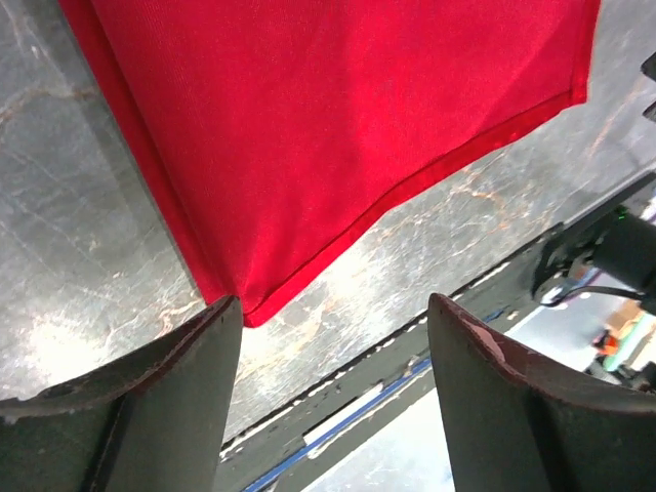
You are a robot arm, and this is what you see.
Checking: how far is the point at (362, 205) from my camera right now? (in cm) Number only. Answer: 20.5
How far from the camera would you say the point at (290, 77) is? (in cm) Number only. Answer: 14.8
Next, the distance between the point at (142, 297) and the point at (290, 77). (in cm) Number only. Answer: 9.5
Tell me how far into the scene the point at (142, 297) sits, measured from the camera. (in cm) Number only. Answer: 16.3
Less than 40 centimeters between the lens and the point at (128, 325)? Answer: Yes.
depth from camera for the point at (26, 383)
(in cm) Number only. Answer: 15.4
